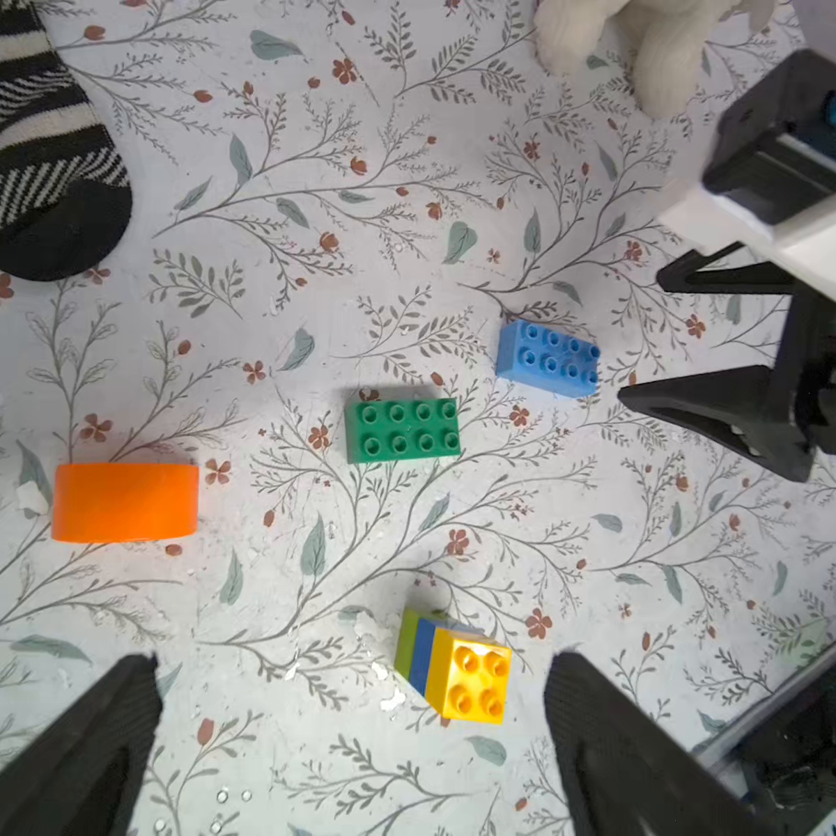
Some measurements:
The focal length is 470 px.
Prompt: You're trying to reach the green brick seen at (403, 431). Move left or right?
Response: right

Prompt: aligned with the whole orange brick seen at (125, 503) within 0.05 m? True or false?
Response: false

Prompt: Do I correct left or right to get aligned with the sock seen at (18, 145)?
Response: left

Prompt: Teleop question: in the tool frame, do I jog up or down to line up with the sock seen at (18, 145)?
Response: up

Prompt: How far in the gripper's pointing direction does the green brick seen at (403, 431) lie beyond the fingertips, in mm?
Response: 166 mm

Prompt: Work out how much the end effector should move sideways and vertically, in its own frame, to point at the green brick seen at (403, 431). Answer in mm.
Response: right 21 mm, down 37 mm

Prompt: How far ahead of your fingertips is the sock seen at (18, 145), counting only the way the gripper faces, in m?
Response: 0.191 m

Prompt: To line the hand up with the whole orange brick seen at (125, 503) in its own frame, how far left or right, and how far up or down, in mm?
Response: left 103 mm, down 36 mm

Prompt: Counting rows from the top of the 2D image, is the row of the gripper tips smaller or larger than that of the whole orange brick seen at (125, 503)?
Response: larger

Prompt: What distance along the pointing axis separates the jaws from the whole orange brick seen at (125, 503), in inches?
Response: 4.1 in

